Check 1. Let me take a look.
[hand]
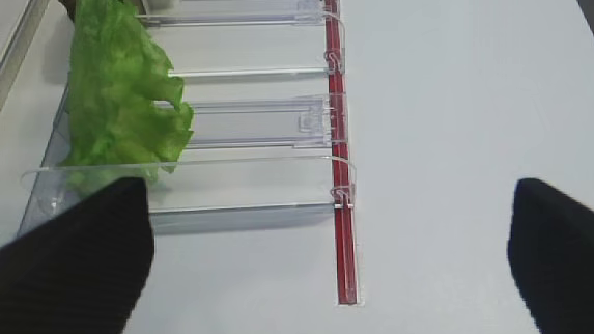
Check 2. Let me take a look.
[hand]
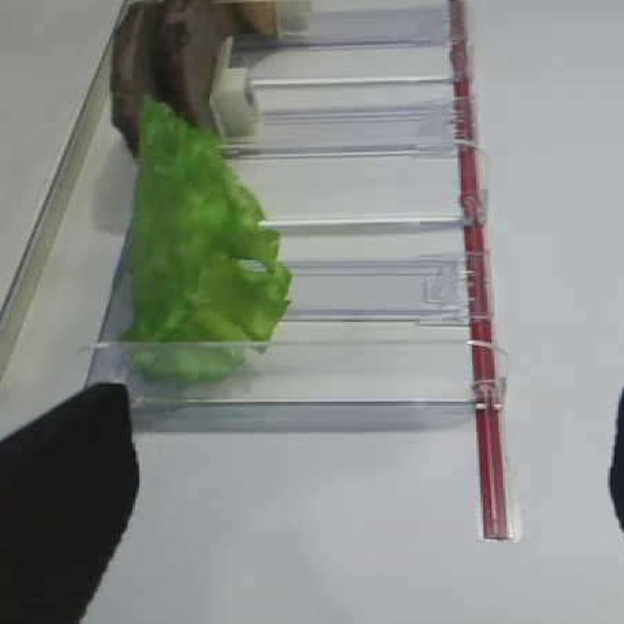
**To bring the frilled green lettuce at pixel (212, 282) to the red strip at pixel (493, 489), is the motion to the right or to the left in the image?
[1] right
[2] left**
1

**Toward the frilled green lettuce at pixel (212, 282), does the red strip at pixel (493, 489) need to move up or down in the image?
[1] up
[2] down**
1

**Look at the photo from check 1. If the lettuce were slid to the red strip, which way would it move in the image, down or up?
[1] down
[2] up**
1

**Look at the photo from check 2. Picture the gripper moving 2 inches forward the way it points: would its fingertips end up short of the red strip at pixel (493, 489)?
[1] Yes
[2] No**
1

